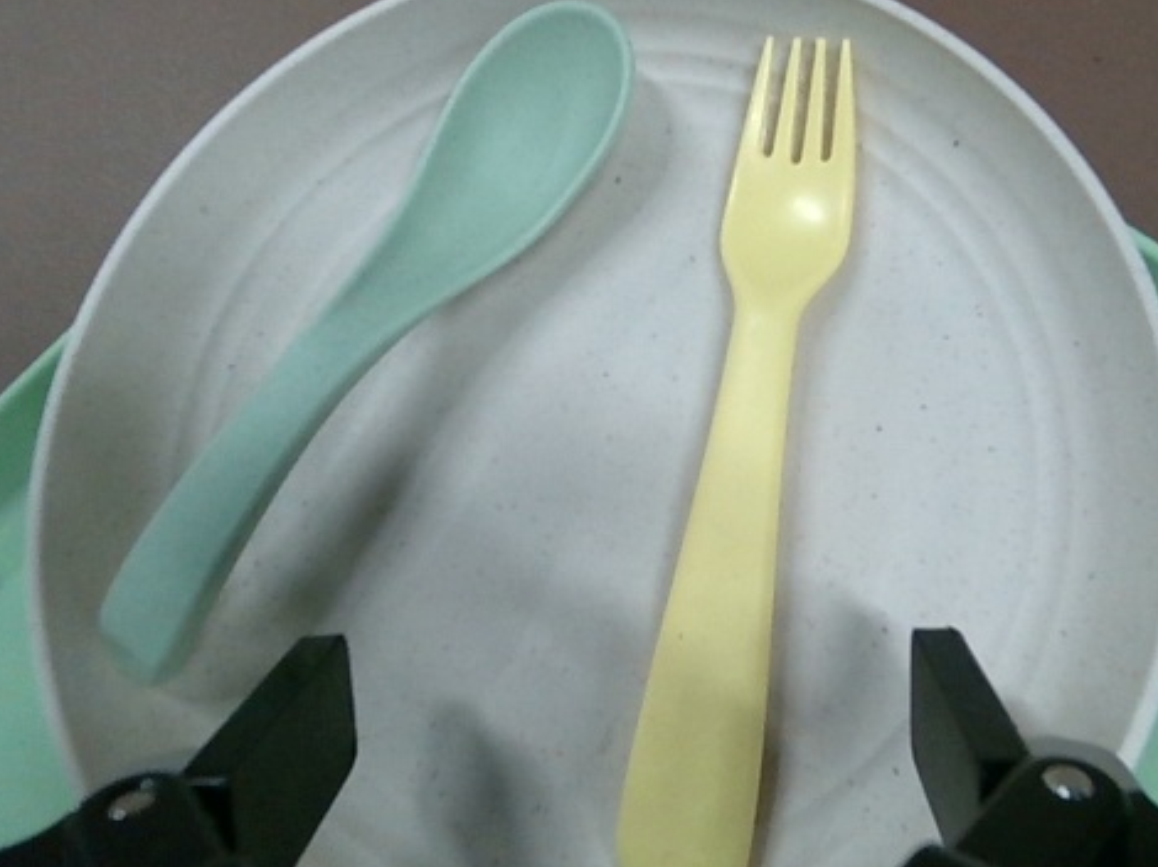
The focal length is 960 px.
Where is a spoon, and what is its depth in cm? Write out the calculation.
Pixel: (530, 119)
Endpoints: (140, 676), (604, 14)
Span in the image = sqrt((604 - 140)^2 + (676 - 14)^2) = 808 px
True span: about 13.9 cm
Distance = focal length * true span / span in the image = 960 * 13.9 / 808 = 16.5 cm
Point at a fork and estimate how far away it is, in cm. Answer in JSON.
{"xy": [688, 796], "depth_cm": 15.5}
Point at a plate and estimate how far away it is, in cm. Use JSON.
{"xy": [481, 513], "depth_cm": 18.0}
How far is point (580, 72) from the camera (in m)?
0.181
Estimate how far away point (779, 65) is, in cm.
18.4
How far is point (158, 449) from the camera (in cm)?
17.3
